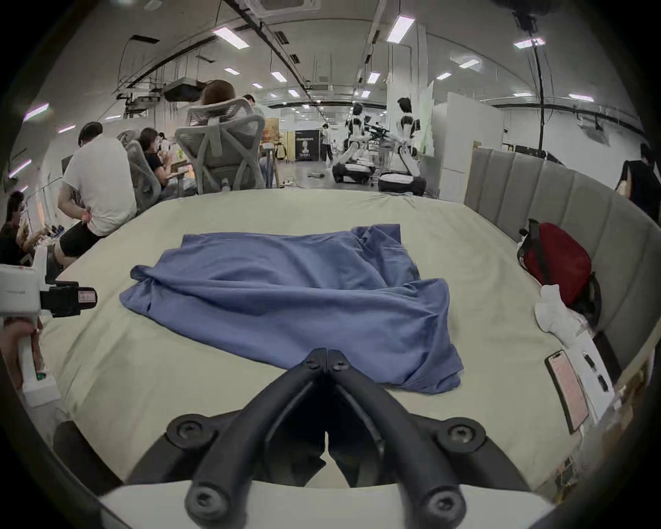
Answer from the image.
Okay, the spot at <296, 310> versus the spot at <245, 218>: which one's closer to the camera? The spot at <296, 310>.
Which object, the spot at <265, 315> or the spot at <361, 125>, has more distance to the camera? The spot at <361, 125>.
Who is nearer to the camera, the spot at <264, 364> or the spot at <451, 255>? The spot at <264, 364>.
Can you measure the spot at <242, 131> to the spot at <451, 255>? Roughly is fine. 1112 mm.
Find the depth of the spot at <242, 131>. Roughly is fine. 827 mm.
